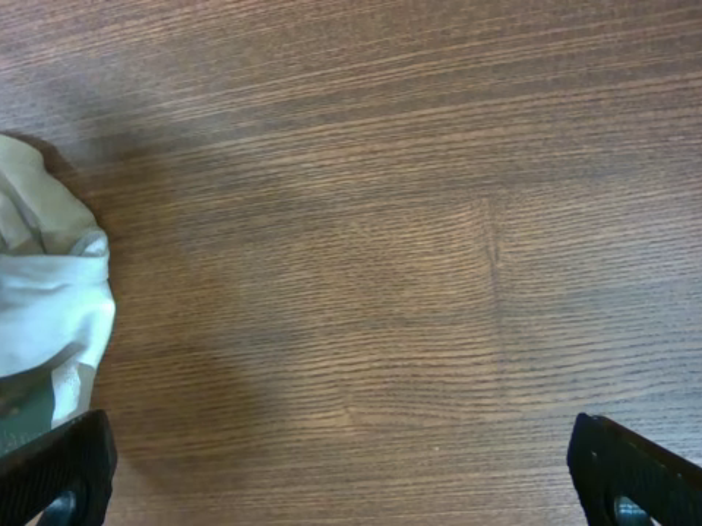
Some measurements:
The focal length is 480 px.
0.5 meters: is the garment at <13, 313> farther than that from the camera?
No
0.4 meters: is the surface at <101, 364> farther than that from the camera?
No
0.5 meters: is the surface at <157, 425> farther than that from the camera?
No
0.12 meters: is the surface at <319, 424> farther than that from the camera?
Yes
0.4 meters: is the surface at <593, 262> farther than that from the camera?
No
